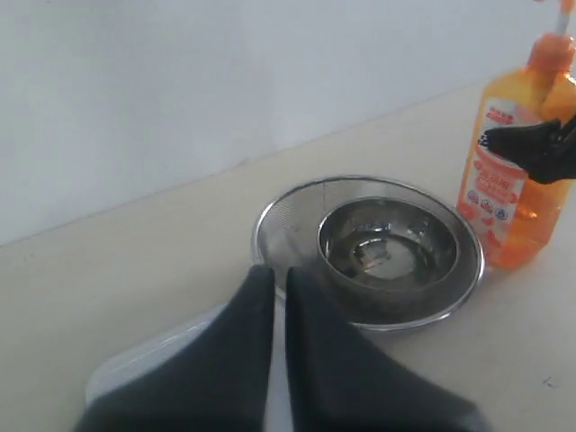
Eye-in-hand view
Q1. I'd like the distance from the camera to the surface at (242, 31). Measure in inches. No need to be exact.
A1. 23 in.

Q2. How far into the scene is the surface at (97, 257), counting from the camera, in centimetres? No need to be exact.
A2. 55 cm.

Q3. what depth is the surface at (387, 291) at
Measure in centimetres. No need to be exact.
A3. 39 cm.

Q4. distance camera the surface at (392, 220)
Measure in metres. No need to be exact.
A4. 0.49 m.

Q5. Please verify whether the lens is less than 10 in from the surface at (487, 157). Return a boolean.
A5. False

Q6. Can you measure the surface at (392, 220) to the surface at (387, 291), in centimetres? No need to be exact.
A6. 12 cm.

